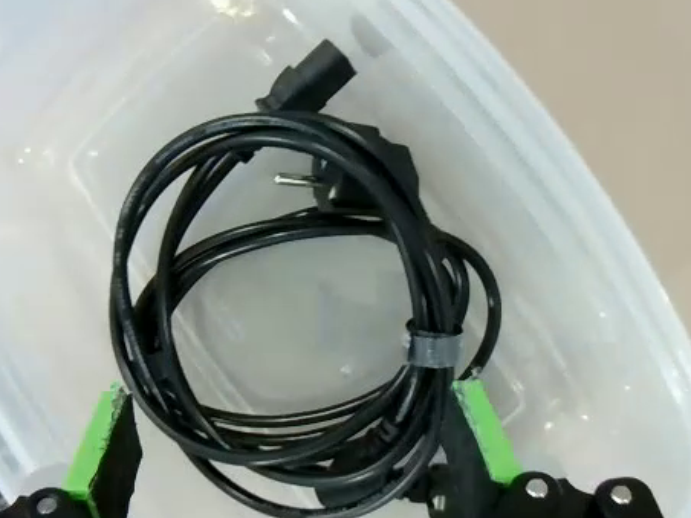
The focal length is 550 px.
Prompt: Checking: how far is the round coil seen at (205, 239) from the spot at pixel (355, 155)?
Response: around 0.102 metres

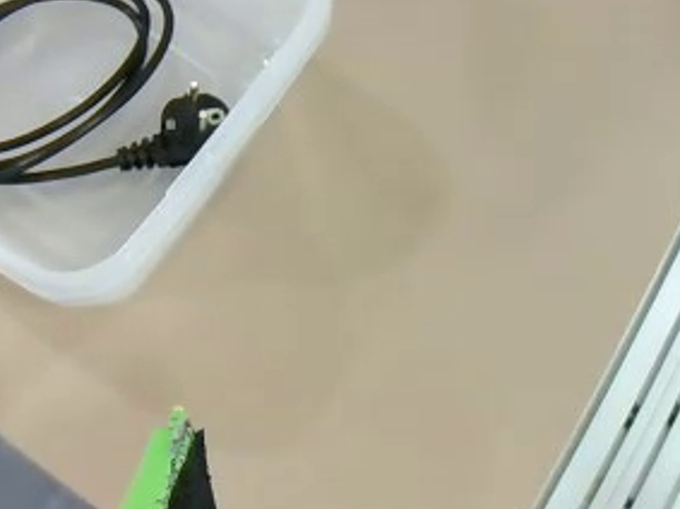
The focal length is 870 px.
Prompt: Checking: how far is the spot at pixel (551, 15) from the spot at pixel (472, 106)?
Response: around 0.090 metres

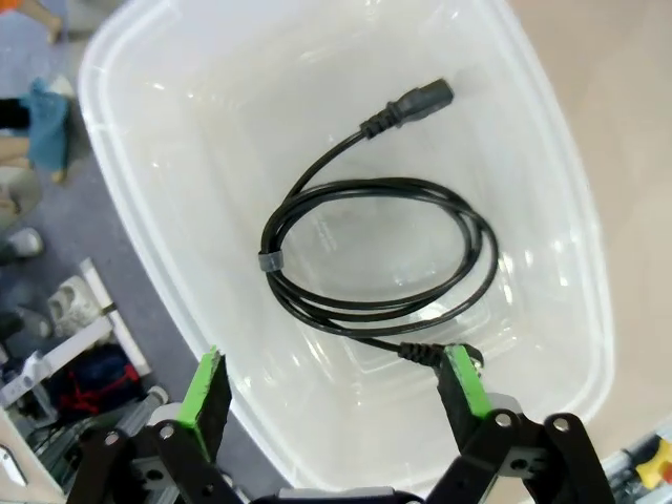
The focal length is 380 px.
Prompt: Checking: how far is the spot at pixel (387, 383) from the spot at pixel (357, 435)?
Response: around 0.052 metres

